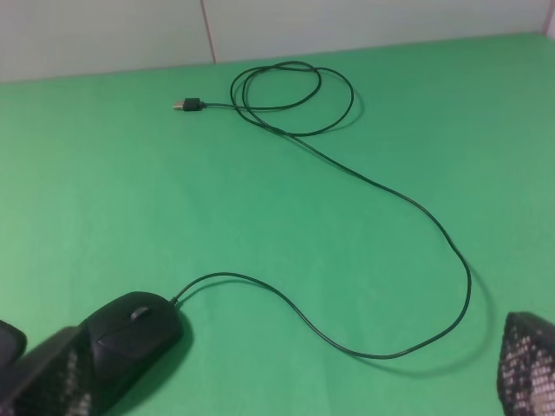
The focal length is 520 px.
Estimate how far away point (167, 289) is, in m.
0.441
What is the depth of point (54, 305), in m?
0.441
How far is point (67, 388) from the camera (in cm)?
10.6
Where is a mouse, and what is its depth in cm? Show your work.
Position in the image: (132, 331)
Edges: (94, 313), (147, 368)
Size in pixels = √((147 − 94)² + (368 − 313)²) = 76 px
Actual size ≈ 5.9 cm
Depth = focal length × actual size / size in pixels = 520 × 5.9 / 76 = 40.4 cm
